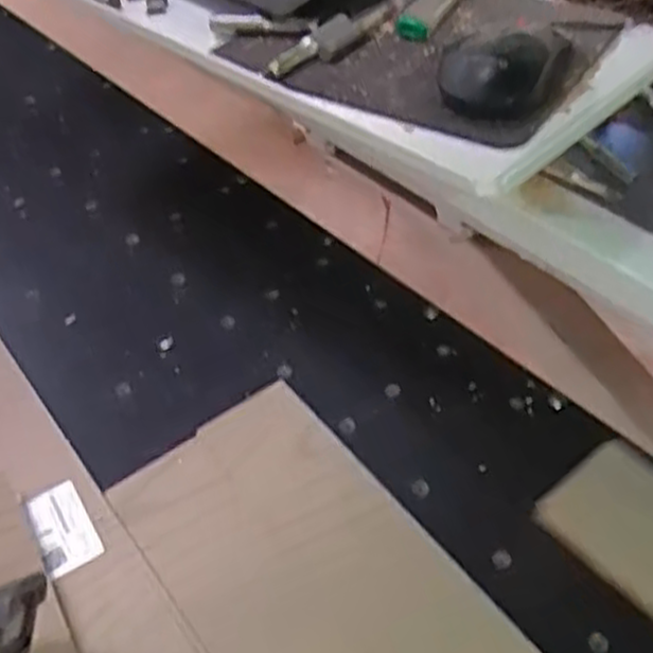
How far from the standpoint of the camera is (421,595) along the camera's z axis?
50.6 cm

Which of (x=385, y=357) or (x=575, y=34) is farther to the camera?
(x=385, y=357)

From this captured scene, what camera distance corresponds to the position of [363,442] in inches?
23.42

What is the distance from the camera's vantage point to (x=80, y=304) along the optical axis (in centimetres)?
70.2

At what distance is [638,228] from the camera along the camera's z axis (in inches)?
20.57

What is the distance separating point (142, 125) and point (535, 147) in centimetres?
52.2

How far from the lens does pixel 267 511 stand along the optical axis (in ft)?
1.793

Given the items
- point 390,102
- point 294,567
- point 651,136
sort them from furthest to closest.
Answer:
1. point 651,136
2. point 294,567
3. point 390,102

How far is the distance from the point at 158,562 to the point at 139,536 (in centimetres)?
2.3

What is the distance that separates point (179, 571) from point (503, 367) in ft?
0.869

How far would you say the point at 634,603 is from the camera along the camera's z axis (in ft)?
1.646

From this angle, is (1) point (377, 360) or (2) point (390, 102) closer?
(2) point (390, 102)

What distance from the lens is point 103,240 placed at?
2.455 ft

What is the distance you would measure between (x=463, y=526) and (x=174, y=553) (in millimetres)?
180

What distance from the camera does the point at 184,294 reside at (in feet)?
2.314

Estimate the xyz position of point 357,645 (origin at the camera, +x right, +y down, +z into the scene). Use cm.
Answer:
(1.8, 18.1, 49.6)

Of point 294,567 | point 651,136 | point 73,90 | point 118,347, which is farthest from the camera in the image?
point 73,90

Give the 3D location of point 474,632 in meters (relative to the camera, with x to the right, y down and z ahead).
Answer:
(0.083, 0.171, 0.484)

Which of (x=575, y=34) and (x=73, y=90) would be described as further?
(x=73, y=90)

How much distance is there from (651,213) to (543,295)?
1.591 ft

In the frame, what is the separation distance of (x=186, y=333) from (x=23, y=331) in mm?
133

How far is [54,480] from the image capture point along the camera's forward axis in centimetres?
56.2

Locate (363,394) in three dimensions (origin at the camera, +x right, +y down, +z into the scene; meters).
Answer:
(0.027, 0.049, 0.617)
